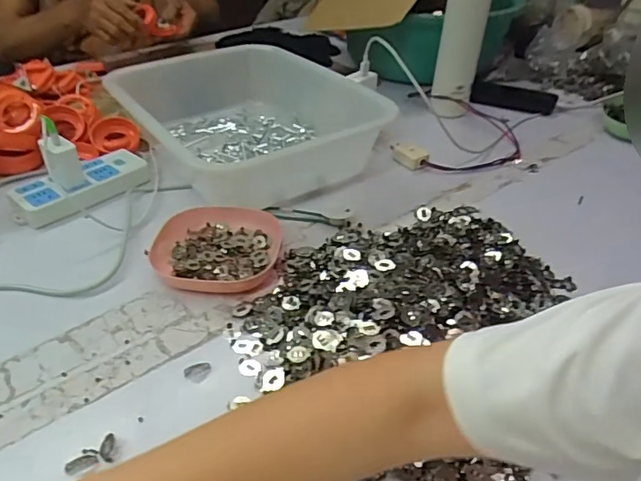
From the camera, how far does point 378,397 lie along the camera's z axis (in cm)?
28.9

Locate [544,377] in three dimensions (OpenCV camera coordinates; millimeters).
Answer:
(103, 64, 238)

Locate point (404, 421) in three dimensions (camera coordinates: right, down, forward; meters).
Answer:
(0.047, 0.103, 0.286)

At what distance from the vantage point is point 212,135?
2.602 ft

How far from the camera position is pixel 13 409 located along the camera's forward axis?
1.314 ft

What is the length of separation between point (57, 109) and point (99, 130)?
3.14 inches

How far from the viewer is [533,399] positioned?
241mm

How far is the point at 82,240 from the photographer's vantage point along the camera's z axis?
571mm

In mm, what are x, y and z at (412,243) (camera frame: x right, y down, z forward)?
(100, 4, 561)

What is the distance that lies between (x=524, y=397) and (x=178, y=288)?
0.368 metres

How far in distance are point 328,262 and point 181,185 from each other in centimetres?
27.3

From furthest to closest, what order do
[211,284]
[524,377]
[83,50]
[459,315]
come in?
[83,50]
[211,284]
[459,315]
[524,377]

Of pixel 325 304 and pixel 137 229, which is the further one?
pixel 137 229

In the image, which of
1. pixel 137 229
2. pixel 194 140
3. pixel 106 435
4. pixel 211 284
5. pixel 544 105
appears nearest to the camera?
pixel 106 435

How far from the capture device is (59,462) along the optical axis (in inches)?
14.27

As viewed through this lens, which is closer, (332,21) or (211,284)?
(211,284)

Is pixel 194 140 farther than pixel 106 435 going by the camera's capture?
Yes

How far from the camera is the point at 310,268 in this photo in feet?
1.774

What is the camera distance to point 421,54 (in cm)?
93.8

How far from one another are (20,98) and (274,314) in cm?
53.5

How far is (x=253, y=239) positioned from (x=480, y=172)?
359 millimetres

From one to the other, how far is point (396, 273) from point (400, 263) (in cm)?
2.3

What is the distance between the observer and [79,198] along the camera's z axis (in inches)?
24.16
